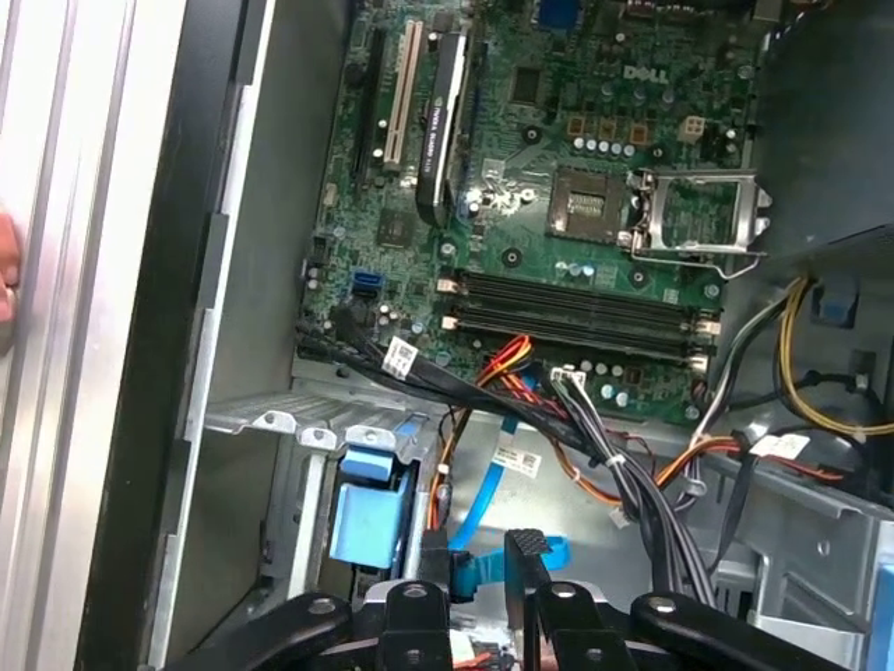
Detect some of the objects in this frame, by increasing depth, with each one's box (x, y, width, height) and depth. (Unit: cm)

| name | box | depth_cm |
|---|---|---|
| blue plastic latch | [339, 447, 56, 35] | 18.7 |
| blue plastic latch | [330, 477, 78, 92] | 19.1 |
| black cable bundle | [550, 382, 165, 225] | 23.5 |
| blue plastic latch | [394, 414, 33, 24] | 24.0 |
| black cable bundle | [708, 432, 51, 143] | 24.9 |
| black cable bundle | [299, 306, 290, 148] | 25.9 |
| yellow cable | [778, 278, 116, 160] | 29.9 |
| metal CPU socket bracket | [619, 169, 153, 111] | 30.5 |
| black cable bundle | [728, 370, 130, 41] | 32.7 |
| blue plastic latch | [810, 274, 49, 56] | 32.7 |
| green computer motherboard | [303, 0, 456, 424] | 33.1 |

